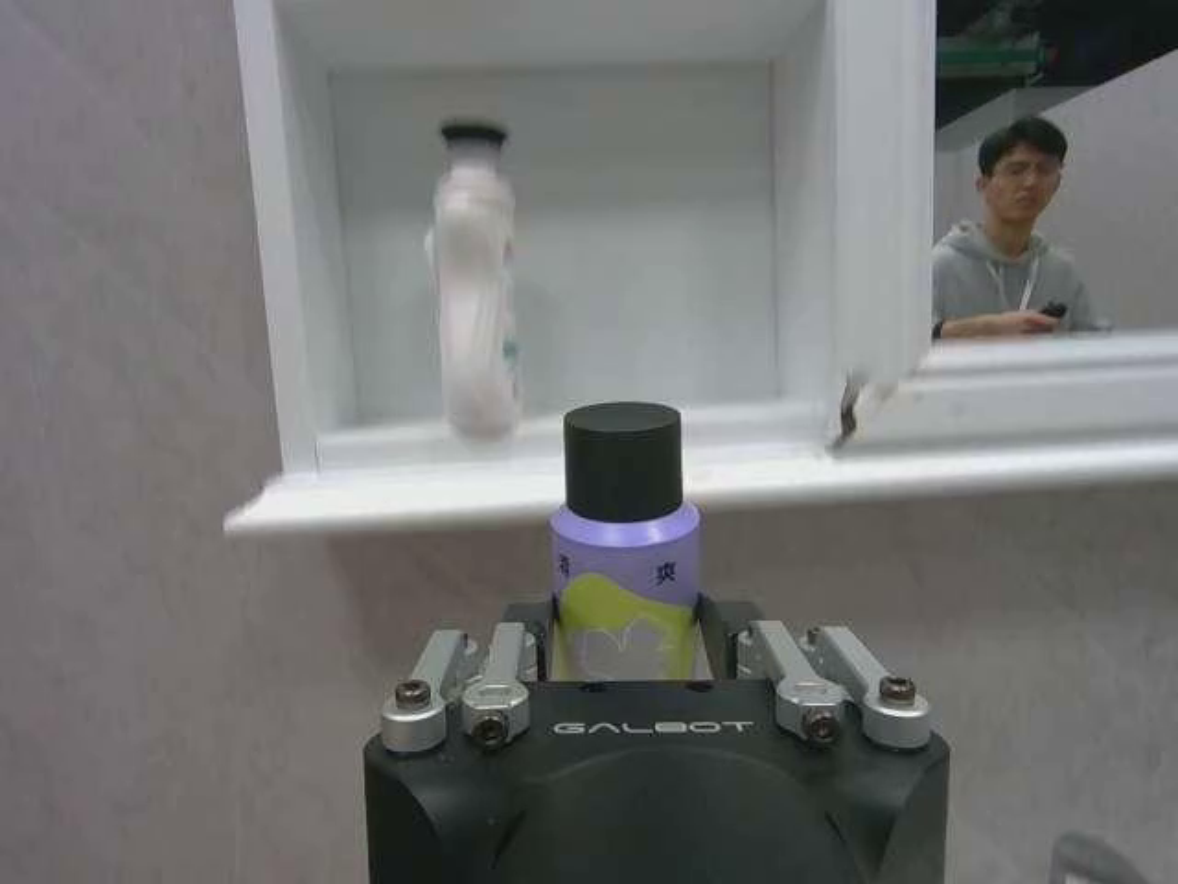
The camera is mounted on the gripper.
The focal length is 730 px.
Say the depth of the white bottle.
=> The white bottle appears at a camera distance of 34.8 centimetres.
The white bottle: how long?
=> Measured end to end, the white bottle is approximately 15.1 centimetres.
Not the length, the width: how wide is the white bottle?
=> In reality, the white bottle is 3.8 centimetres wide.
